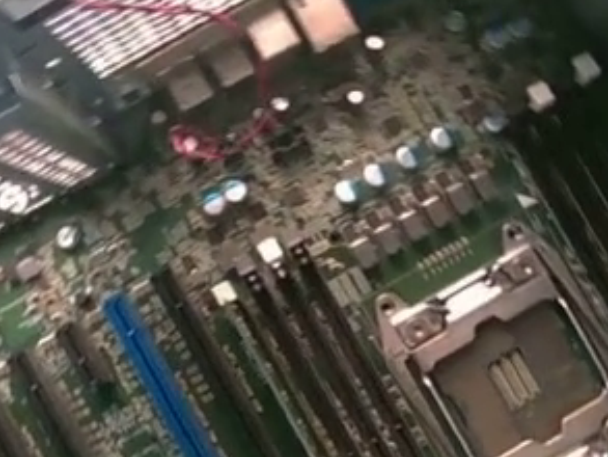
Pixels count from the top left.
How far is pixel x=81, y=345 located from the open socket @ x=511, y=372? The distance is about 16.0 cm.
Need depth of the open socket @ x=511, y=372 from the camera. 30.4 cm.
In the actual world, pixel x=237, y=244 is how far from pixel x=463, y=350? Roughly 9.4 cm.
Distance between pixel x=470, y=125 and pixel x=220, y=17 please roughly 10.3 cm
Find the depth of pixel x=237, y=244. Roughly 31.2 cm from the viewpoint.
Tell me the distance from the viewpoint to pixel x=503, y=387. Approximately 30.4 cm.
